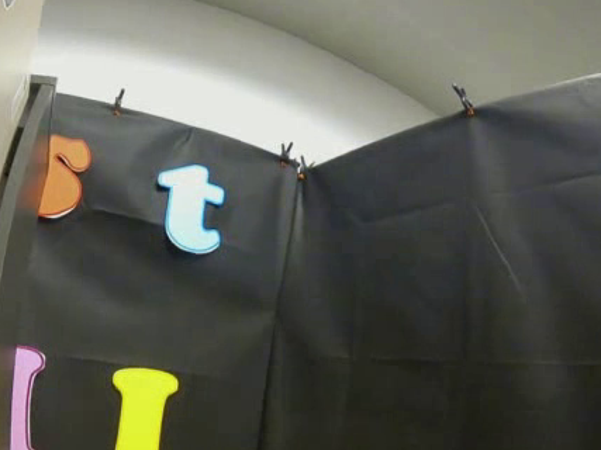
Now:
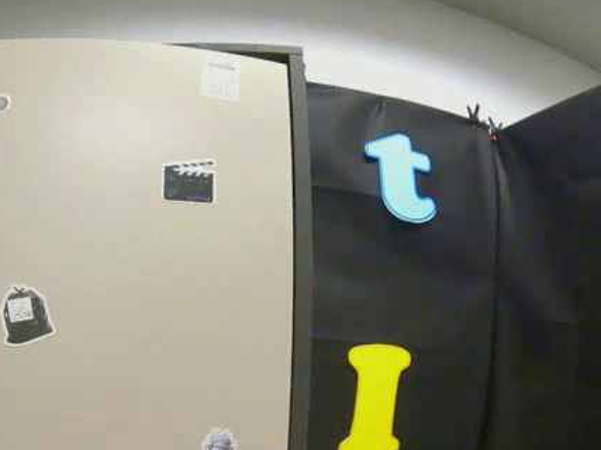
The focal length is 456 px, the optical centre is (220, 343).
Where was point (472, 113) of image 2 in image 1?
[284, 150]
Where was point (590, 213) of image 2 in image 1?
[385, 248]
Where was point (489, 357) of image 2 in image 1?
[264, 391]
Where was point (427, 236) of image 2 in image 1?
[209, 267]
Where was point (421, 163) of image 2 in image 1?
[214, 196]
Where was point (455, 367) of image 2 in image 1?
[228, 395]
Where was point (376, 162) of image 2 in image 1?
[166, 191]
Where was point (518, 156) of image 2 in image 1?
[319, 195]
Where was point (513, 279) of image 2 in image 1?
[295, 312]
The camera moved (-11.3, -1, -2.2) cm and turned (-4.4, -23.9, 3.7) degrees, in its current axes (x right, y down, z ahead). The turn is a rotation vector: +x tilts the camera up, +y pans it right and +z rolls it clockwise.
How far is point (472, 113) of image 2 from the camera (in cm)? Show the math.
In image 1: (284, 150)
Lens distortion: too large to triangulate
Depth by eye ≈ 102.0 cm
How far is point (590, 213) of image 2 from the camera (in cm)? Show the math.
In image 1: (385, 248)
Lens distortion: too large to triangulate
Depth by eye ≈ 69.4 cm
